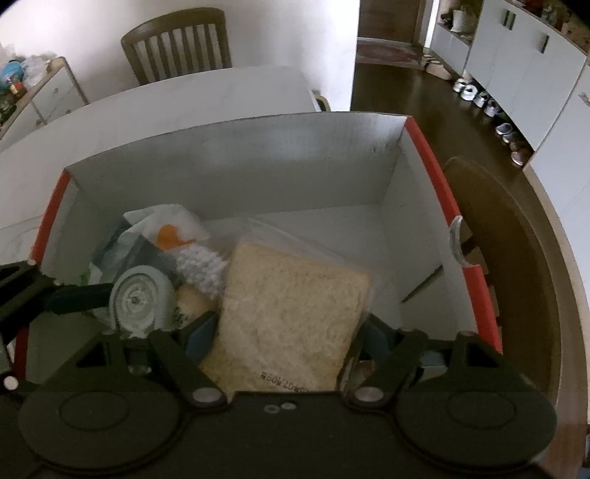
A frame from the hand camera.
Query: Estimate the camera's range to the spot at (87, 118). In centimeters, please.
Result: Maybe 31 centimeters.
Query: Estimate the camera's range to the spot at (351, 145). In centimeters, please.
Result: Maybe 17 centimeters.
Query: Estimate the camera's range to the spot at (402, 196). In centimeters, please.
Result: Maybe 17 centimeters.
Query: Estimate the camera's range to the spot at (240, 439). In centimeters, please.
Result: Maybe 4 centimeters.
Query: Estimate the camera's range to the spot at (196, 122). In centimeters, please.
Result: Maybe 30 centimeters.
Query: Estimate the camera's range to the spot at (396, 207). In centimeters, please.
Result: Maybe 18 centimeters.
